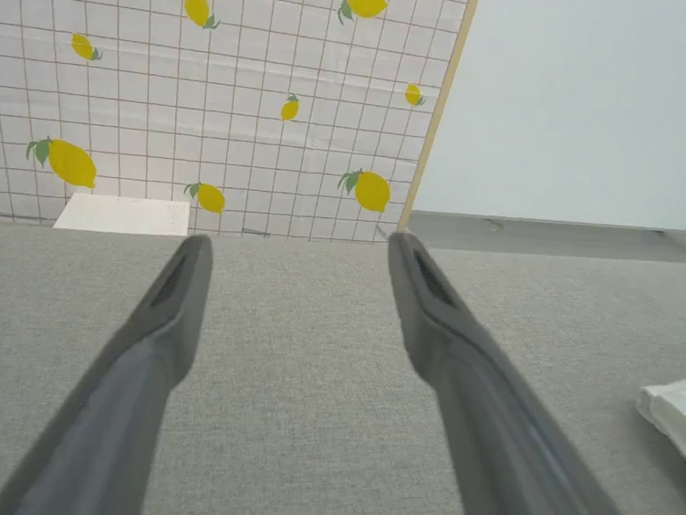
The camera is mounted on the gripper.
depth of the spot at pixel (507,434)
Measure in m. 0.081 m
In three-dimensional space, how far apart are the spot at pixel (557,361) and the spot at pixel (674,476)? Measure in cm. 8.8 cm
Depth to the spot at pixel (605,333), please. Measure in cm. 38.4 cm
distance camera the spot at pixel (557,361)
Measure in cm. 34.0 cm
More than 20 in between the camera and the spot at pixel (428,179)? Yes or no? Yes
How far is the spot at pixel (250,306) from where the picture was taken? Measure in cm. 31.5 cm
